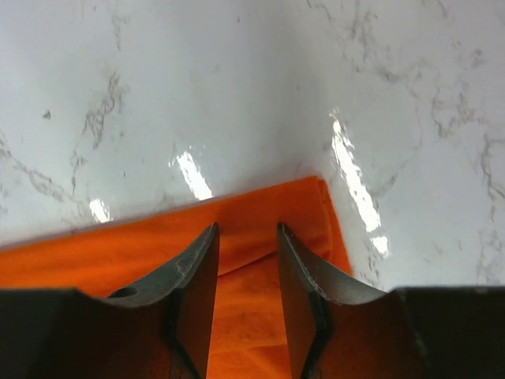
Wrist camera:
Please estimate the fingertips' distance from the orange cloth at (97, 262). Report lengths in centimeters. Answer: 9.2cm
